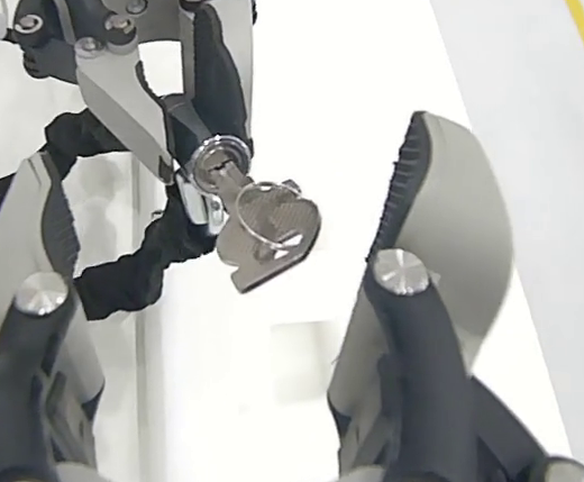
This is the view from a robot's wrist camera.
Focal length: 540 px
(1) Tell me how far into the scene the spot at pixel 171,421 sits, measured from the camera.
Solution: Its depth is about 32.1 cm.
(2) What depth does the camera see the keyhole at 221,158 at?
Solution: Around 15.5 cm.
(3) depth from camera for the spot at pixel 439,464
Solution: I'd estimate 7.4 cm.
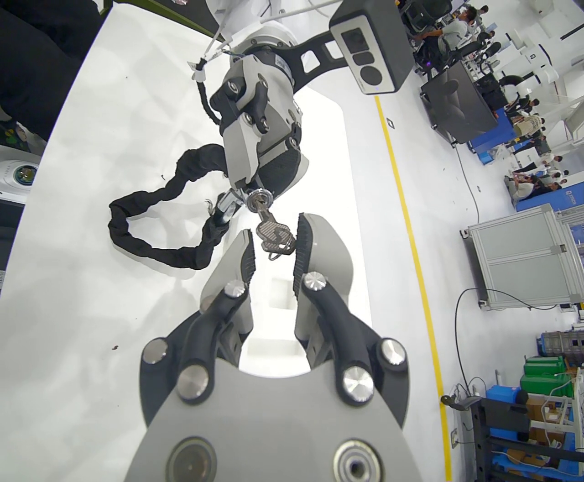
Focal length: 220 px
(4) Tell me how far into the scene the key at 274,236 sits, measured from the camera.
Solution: Its depth is about 12.8 cm.
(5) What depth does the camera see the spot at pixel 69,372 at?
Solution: Around 24.3 cm.
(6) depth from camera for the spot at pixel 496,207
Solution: I'd estimate 380.1 cm.
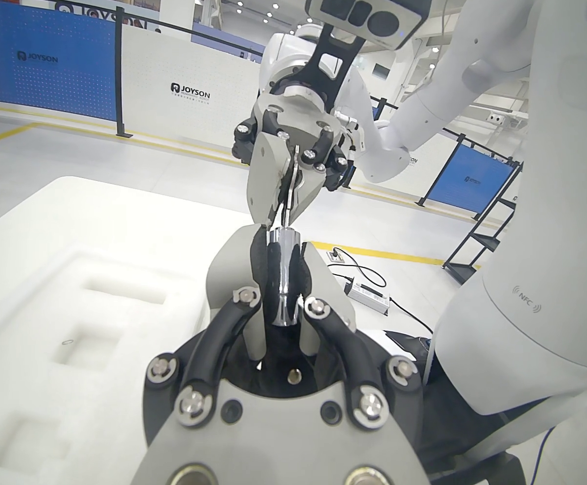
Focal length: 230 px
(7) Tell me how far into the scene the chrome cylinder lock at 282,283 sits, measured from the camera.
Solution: Its depth is about 10.9 cm.
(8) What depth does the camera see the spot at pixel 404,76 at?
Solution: Around 481.7 cm.
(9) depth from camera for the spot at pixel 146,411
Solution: I'd estimate 5.8 cm.
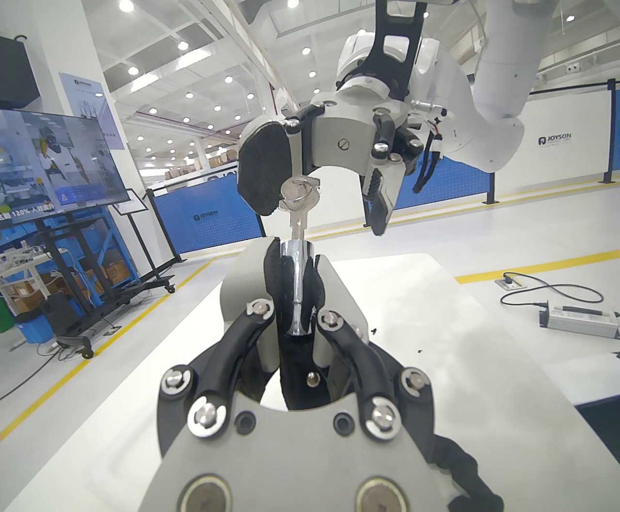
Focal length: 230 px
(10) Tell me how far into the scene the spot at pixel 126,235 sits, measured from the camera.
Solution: Its depth is about 293.4 cm.
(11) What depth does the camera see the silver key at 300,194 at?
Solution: Around 14.2 cm.
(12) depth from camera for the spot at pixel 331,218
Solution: I'd estimate 319.0 cm.
